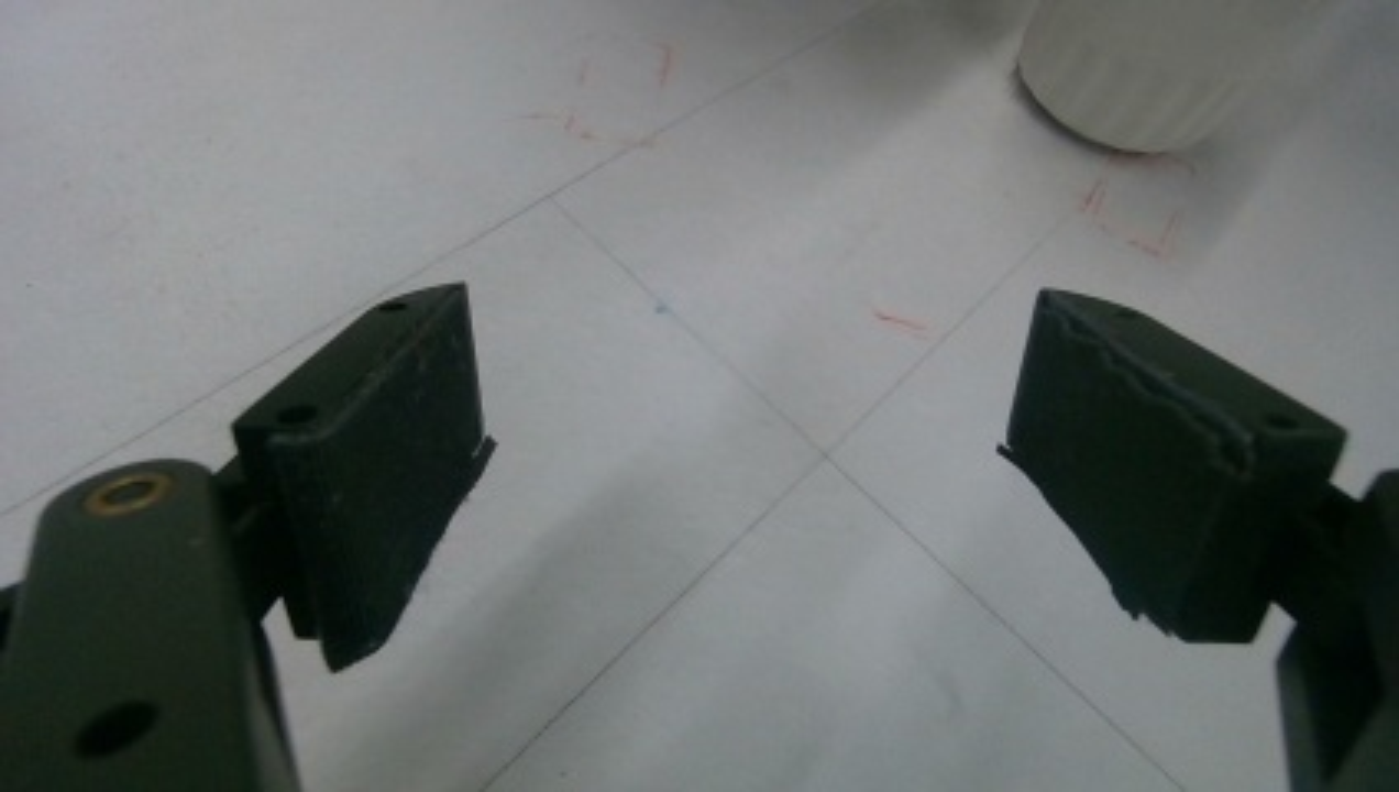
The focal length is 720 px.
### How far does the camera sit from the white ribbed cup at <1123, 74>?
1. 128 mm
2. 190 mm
2.

